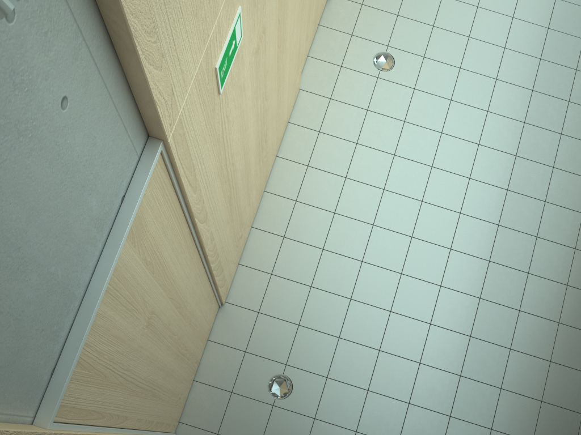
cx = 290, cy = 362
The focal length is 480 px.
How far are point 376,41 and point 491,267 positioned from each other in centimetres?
219

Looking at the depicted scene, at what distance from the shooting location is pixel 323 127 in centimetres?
398

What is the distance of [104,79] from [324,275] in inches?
101

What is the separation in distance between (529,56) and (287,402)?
3.65m

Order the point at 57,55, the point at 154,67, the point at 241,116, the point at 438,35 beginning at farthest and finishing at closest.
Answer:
the point at 438,35 > the point at 241,116 > the point at 154,67 > the point at 57,55

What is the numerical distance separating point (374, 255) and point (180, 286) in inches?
73.1

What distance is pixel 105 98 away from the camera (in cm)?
134

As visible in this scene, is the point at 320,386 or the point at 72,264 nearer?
the point at 72,264

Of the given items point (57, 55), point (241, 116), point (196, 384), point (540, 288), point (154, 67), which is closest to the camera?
point (57, 55)

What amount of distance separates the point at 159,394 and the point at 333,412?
1370 millimetres

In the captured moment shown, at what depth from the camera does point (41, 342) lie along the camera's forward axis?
141 cm

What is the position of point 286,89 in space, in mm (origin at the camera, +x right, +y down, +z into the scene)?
(-27, -1964, 3471)

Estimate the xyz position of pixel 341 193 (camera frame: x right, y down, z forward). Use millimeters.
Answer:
(409, -1356, 3883)

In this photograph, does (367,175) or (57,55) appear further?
(367,175)

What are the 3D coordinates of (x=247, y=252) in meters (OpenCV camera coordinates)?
(-0.34, -0.86, 3.77)

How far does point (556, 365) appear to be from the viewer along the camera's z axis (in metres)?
3.72

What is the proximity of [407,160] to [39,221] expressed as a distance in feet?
11.2

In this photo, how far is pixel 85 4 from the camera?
3.73 ft

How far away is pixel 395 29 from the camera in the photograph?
4.16 meters

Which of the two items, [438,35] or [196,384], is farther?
[438,35]

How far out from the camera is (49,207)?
4.08 feet

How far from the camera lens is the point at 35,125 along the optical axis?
43.2 inches

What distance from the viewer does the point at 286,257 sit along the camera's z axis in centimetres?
377
